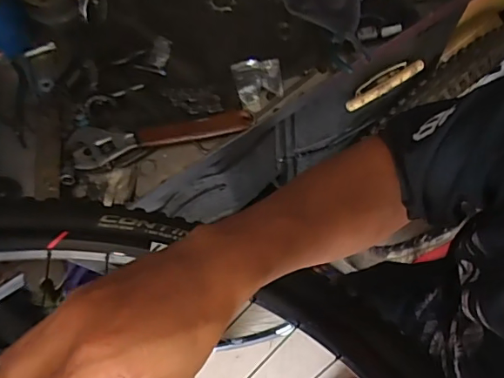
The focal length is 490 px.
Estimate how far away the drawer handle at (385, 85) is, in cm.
76.8
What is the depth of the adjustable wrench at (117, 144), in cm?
63.3
